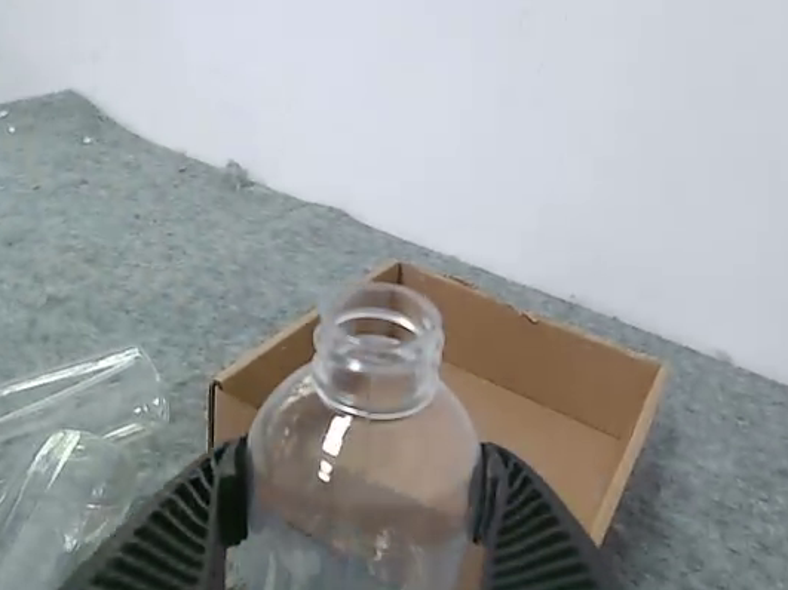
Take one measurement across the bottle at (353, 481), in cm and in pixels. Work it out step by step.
Real size ≈ 3.8 cm
Edges: (253, 478), (468, 486)
Size in the image = √((468 - 253)² + (486 - 478)²) = 215 px
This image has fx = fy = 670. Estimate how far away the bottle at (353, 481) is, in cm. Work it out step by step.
Distance from the camera = focal length × real size / size in the image = 670 × 3.8 / 215 = 11.8 cm
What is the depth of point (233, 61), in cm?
57.7
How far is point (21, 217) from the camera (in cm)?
48.9
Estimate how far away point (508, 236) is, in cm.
50.4
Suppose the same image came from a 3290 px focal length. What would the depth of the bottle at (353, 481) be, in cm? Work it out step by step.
Distance from the camera = focal length × real size / size in the image = 3290 × 3.8 / 215 = 58.1 cm
